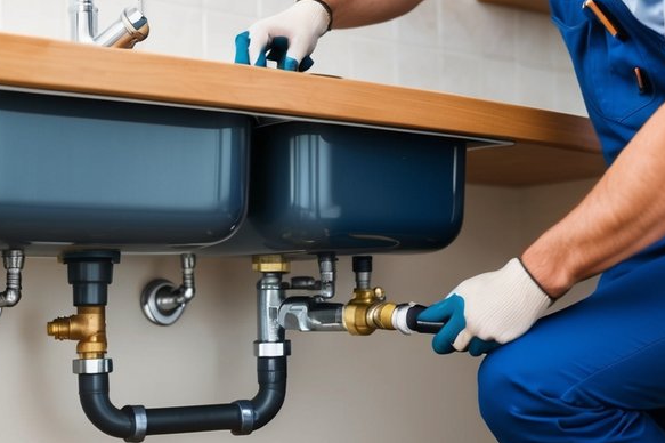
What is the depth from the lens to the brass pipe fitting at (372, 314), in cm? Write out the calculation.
Opposite edges: (343, 307), (396, 307)
Actual span across the line of sight: about 7.5 cm
Span in the image = 396 - 343 = 53 px
Focal length: about 1170 px
Distance from the camera = focal length * actual span / span in the image = 1170 * 7.5 / 53 = 165.6 cm
